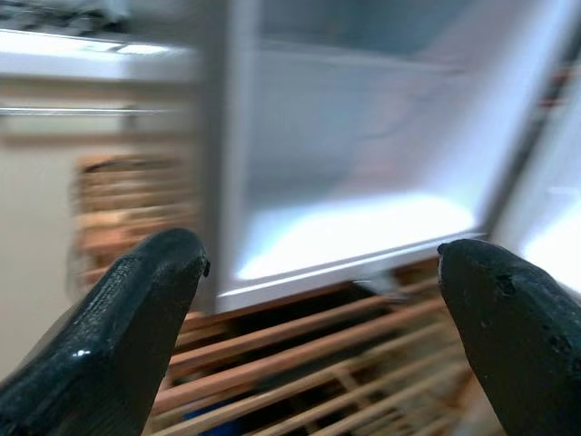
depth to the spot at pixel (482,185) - 0.47 m
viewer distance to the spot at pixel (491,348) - 0.08 m
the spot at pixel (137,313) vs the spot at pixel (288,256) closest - The spot at pixel (137,313)
